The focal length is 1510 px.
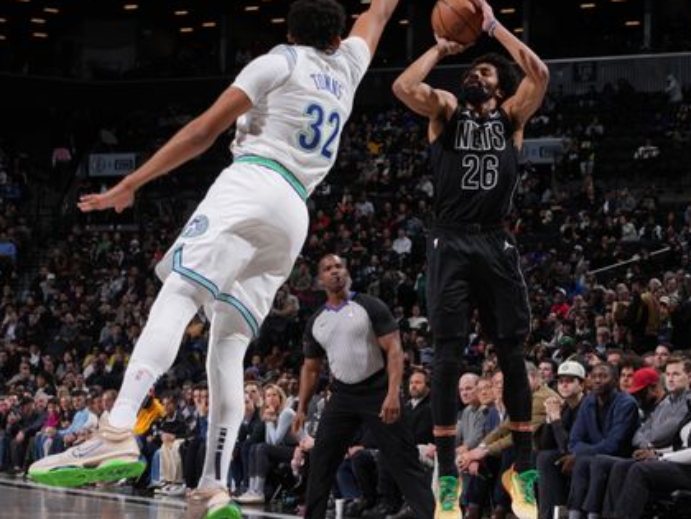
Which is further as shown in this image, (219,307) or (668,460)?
(668,460)

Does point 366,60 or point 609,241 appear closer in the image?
point 366,60

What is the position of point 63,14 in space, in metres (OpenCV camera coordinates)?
(-7.70, -6.70, 41.57)

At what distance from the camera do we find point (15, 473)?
21.1 m

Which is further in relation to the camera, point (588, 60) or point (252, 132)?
point (588, 60)

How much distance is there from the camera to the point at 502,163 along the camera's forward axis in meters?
8.00

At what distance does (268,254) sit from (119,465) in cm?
112

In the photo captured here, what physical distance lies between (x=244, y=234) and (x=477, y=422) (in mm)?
6634

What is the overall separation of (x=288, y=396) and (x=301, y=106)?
10.2 meters

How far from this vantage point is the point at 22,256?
33602mm

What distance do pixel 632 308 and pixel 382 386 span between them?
25.9 ft

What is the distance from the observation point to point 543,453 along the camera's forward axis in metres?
11.6

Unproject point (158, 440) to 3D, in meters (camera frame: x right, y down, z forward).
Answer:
(-2.21, 2.14, 18.08)

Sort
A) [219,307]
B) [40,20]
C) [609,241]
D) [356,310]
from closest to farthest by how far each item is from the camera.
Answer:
[219,307] → [356,310] → [609,241] → [40,20]

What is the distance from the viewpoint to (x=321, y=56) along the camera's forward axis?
6727 millimetres

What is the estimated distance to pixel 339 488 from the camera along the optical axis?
551 inches

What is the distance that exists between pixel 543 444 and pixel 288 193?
20.0 feet

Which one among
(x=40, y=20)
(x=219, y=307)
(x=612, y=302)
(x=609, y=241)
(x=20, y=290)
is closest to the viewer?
(x=219, y=307)

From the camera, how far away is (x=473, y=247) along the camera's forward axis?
7927 mm

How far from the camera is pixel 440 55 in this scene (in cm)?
765

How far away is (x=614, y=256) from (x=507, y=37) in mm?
15439

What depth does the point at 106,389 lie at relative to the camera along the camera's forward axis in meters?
20.0

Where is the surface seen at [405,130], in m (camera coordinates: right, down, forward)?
(1.30, -2.79, 32.77)
